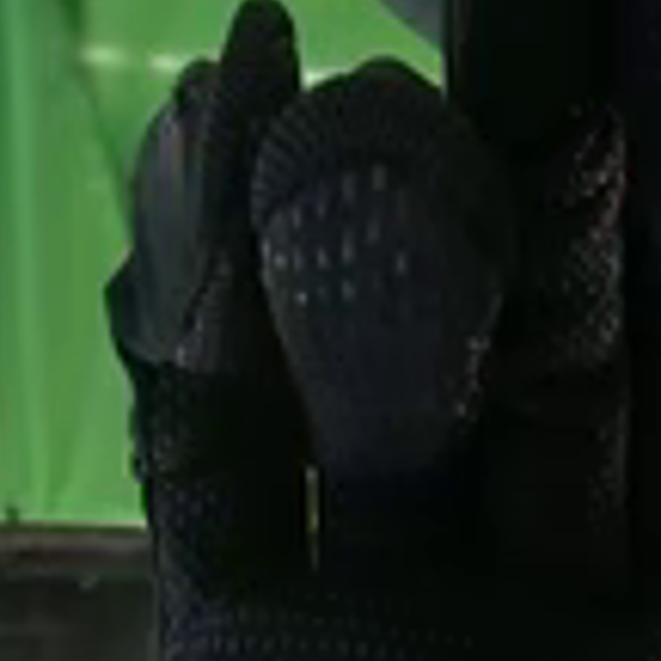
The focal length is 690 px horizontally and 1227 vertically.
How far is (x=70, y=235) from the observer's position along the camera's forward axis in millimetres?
1394

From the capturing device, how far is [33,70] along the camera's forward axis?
1300 millimetres

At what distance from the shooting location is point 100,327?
145.3 cm

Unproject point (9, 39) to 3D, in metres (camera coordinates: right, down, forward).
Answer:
(-0.557, -0.293, 1.297)

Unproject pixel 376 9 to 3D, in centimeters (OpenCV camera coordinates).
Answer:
(8.8, -34.2, 128.6)

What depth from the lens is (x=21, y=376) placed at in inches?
59.23

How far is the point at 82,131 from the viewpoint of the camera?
133.0 centimetres

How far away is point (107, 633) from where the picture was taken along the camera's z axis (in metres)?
2.70

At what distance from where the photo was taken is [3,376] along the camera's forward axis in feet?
4.95

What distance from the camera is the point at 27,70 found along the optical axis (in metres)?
1.30

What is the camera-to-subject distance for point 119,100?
1.32 meters

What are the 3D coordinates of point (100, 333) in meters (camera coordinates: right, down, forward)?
(-0.440, -0.002, 1.457)
